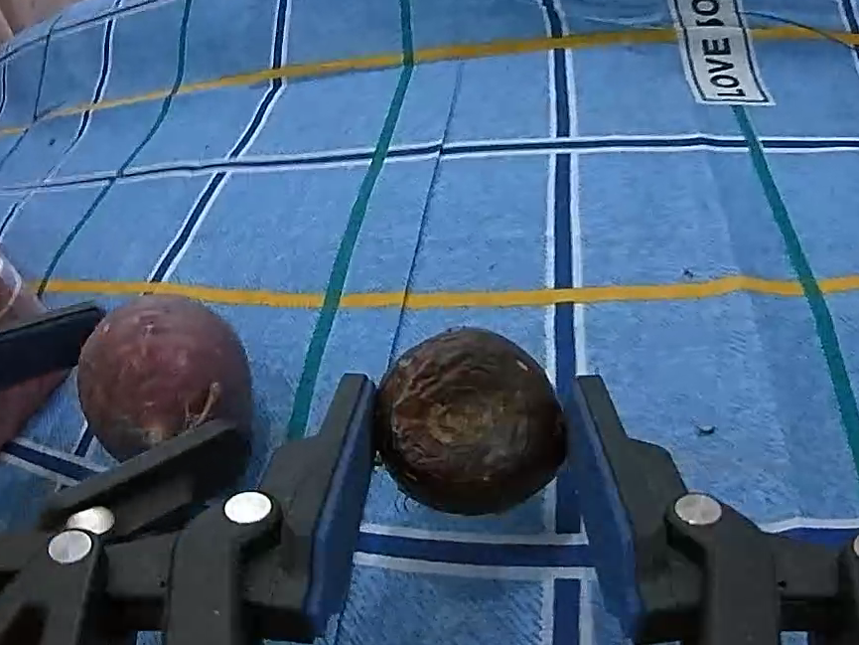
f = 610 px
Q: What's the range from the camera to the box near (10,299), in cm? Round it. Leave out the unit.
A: 16
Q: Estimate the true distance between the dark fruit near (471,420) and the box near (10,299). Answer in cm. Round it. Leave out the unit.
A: 17
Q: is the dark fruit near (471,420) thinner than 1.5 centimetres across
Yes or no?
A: No.
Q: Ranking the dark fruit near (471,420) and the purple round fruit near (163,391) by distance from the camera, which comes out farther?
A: purple round fruit
